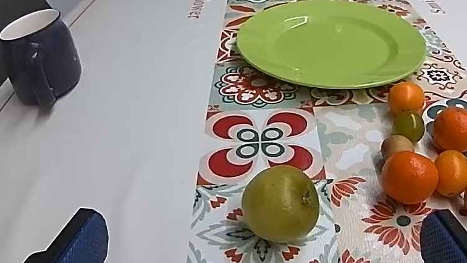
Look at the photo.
Question: Which object has the smaller footprint in reality, the navy mug or the green apple?
Answer: green apple

Question: When the navy mug is moved to the green apple, does it go right or left in the photo?
Answer: right

Question: To be placed on the navy mug, does the green apple have to go down or up in the frame?
Answer: up

Question: Camera-relative depth: does the navy mug move closer or farther to get to the green apple?
Answer: closer

